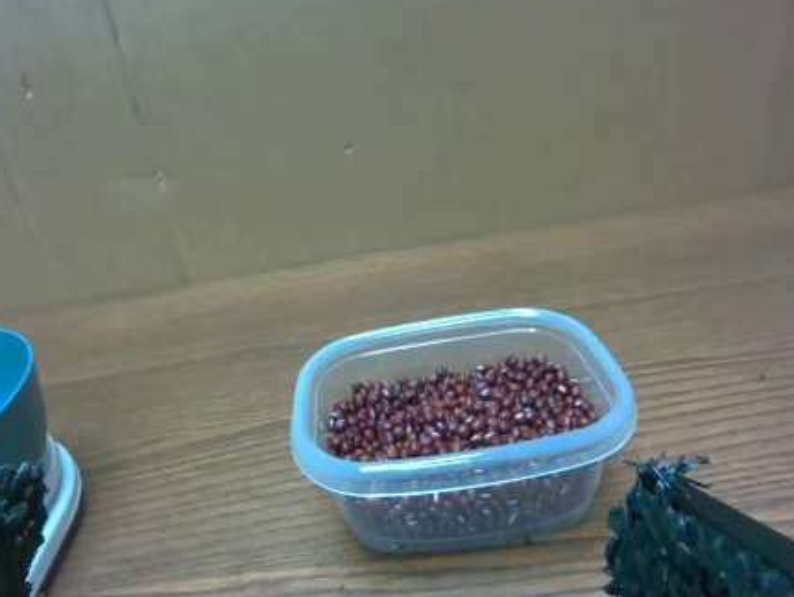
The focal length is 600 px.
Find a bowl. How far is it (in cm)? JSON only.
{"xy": [488, 496], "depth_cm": 26.3}
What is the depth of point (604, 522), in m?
0.292
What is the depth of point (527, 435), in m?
0.288
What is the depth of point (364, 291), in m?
0.570
